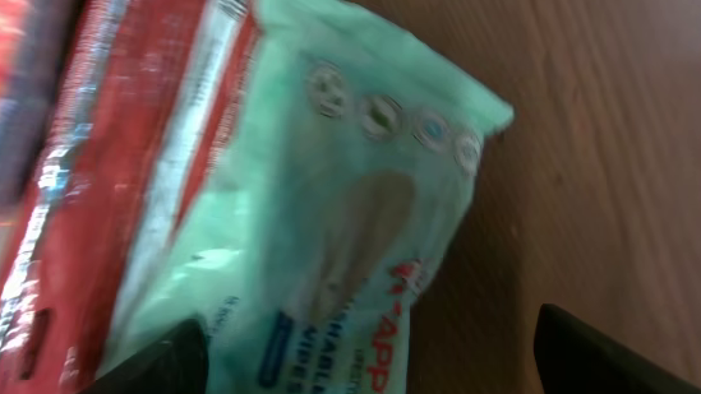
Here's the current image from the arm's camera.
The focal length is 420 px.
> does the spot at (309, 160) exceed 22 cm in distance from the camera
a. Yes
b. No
b.
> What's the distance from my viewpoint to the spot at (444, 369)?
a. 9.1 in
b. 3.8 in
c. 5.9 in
c.
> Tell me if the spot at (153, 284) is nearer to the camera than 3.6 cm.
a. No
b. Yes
a.
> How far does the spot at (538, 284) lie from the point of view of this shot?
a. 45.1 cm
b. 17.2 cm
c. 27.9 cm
b.
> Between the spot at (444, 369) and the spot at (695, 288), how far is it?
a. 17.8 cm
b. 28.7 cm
a.
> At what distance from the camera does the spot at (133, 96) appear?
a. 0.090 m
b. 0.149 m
a.
